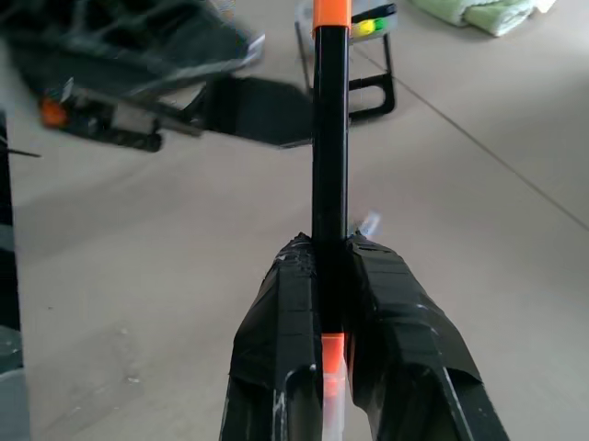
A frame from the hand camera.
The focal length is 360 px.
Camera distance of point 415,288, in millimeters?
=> I'd estimate 67 mm.
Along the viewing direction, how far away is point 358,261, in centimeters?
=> Maybe 7.6 cm.
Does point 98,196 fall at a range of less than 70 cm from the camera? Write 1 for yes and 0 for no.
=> 1
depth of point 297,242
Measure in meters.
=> Somewhere near 0.094 m.
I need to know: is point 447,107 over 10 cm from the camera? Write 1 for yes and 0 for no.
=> 1
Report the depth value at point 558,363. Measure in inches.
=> Somewhere near 8.0 in.
